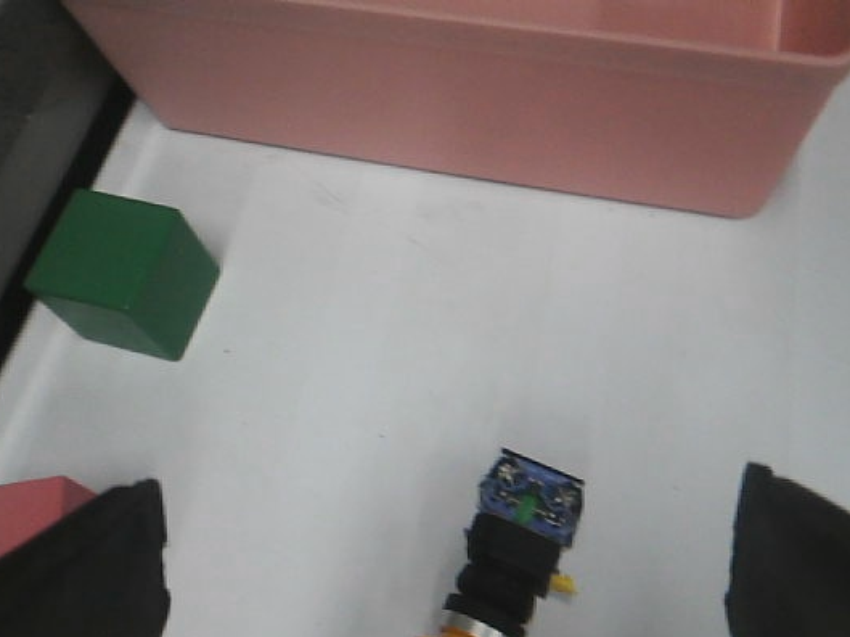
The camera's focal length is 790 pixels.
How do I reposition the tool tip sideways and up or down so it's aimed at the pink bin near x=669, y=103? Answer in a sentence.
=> Before approaching the pink bin near x=669, y=103, the arm must first move 8.4 cm right and 5.5 cm up.
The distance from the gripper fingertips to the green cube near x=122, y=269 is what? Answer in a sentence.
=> The Euclidean distance from the gripper fingertips to the green cube near x=122, y=269 is 23.4 cm.
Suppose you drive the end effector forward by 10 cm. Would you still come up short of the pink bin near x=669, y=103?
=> yes
